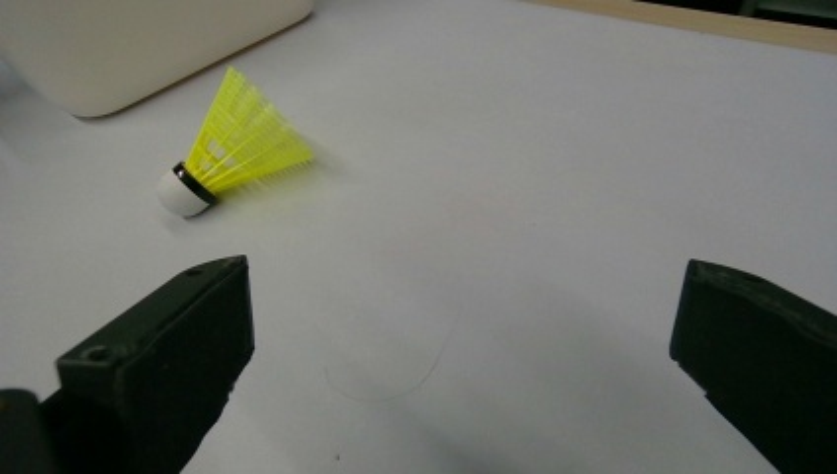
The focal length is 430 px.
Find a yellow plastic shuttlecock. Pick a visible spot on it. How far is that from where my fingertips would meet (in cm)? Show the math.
Where the fingertips would meet: at (451, 261), depth ≈ 11.2 cm
Yellow plastic shuttlecock: at (247, 147), depth ≈ 22.7 cm
Ahead = object depth − fingertip depth = 22.7 − 11.2 = 11.5 cm
Right of the fingertips ≈ -9.9 cm
Down from the fingertips ≈ -5.4 cm
Straight-line distance = √(ahead² + right² + down²) = √(11.5² + (-9.9)² + (-5.4)²) = 16.1 cm
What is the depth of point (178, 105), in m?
0.333
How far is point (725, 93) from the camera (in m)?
0.263
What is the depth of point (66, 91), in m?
0.304
